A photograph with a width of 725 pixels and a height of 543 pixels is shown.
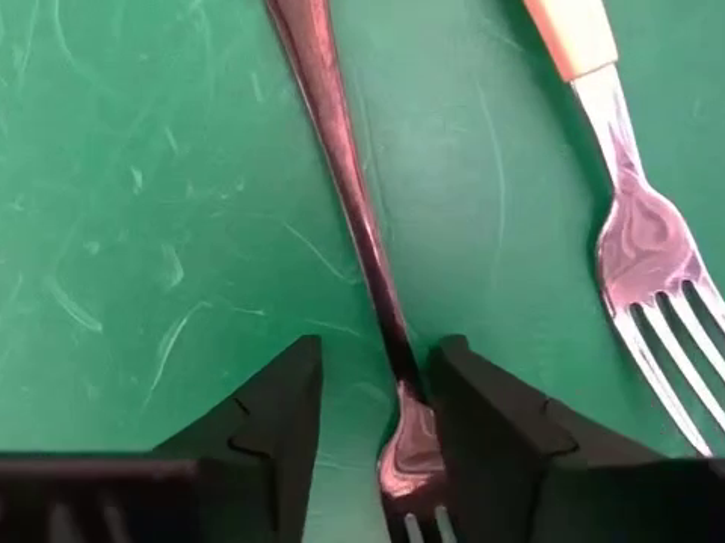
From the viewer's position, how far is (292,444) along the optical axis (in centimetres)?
7.2

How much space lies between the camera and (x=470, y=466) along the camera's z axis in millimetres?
83

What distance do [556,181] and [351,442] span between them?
0.065m

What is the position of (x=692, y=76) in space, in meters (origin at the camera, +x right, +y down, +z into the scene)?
(0.065, -0.039, 0.100)

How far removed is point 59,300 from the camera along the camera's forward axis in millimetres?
91

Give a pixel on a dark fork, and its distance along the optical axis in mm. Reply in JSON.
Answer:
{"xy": [358, 227], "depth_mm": 93}

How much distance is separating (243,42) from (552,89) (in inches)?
2.37

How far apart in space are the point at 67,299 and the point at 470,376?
0.077 m

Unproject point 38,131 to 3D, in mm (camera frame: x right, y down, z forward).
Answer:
(-61, -26, 88)

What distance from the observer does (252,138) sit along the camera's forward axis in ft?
0.304

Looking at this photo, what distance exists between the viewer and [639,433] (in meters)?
0.105

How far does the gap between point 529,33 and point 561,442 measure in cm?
7.6

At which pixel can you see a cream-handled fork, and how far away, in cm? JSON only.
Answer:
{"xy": [624, 196], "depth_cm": 9.7}

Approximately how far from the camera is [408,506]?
0.100 meters

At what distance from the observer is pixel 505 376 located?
3.32 inches

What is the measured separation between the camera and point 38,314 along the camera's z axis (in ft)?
0.299
